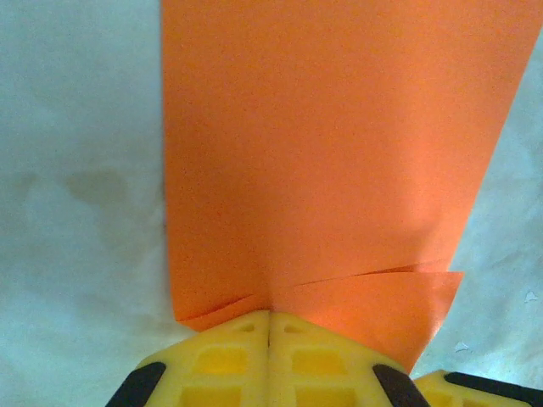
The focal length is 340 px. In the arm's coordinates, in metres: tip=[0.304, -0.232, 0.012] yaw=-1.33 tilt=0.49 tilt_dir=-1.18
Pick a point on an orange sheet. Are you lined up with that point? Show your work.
Orange sheet: pixel (334, 126)
Going straight down, the gripper lands at: (268, 327)
Error right in the image ≈ 0.017 m
Error up in the image ≈ 0.055 m
Image right, in the arm's axes = (cos(yaw), sin(yaw)) = (cos(-1.33), sin(-1.33)) = (0.238, -0.971)
Image up, in the arm's axes = (-sin(yaw), cos(yaw)) = (0.971, 0.238)
Move = error right × image right + error up × image up = 0.017 × (0.238, -0.971) + 0.055 × (0.971, 0.238) = (0.057, -0.003) m
New position = tip + move = (0.304, -0.232) + (0.057, -0.003) = (0.361, -0.235) m
Length of the move = √(0.057² + (-0.003)²) = 0.057 m
Lined up (within 0.02 m)? 0.057 ≥ 0.02, so no
